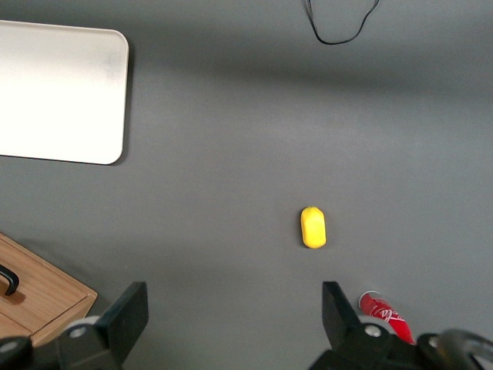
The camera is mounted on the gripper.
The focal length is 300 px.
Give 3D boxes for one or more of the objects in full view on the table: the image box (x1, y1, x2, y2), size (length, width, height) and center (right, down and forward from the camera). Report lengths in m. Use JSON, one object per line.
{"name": "yellow block", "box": [300, 207, 327, 248], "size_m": [0.079, 0.043, 0.048], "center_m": [0.129, 0.082, 0.587]}

